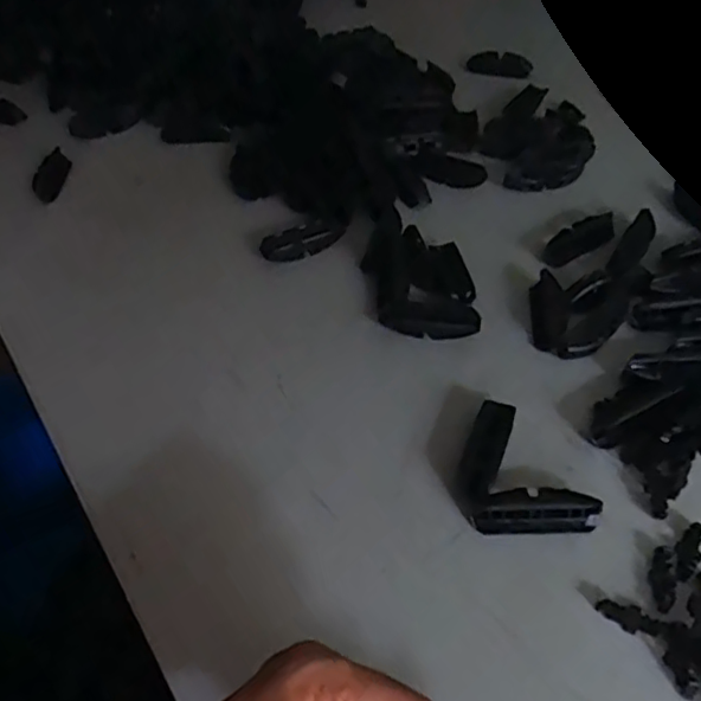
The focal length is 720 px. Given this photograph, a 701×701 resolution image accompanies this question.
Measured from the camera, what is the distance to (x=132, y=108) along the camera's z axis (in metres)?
0.765

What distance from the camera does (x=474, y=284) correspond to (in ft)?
1.764

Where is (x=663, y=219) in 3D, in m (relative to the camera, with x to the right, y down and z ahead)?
(0.260, -0.109, 0.595)

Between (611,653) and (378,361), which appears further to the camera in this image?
(378,361)

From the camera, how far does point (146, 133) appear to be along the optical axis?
75.6 cm

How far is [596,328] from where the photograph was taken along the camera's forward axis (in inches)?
20.02

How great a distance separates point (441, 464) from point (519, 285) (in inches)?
7.03

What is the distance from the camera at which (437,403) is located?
0.476m

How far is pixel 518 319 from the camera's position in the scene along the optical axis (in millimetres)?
519

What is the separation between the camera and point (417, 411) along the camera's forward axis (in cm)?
47.2

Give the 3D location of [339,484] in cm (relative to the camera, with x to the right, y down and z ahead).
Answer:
(-0.7, 8.2, 43.7)

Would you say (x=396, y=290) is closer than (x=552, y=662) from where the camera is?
No

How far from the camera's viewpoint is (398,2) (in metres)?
1.020

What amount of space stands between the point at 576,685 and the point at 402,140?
0.487 m

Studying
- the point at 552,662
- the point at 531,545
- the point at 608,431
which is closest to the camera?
the point at 552,662

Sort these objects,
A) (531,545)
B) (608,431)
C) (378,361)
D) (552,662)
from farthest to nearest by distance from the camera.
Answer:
(378,361)
(608,431)
(531,545)
(552,662)

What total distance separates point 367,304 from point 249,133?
281 millimetres

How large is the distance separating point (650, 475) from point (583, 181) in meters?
0.311

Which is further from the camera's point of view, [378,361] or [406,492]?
[378,361]

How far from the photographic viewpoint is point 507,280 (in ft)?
1.812

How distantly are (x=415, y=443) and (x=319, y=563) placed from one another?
100 mm

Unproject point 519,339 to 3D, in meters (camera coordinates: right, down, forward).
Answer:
(0.120, -0.008, 0.507)

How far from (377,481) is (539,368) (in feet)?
0.469
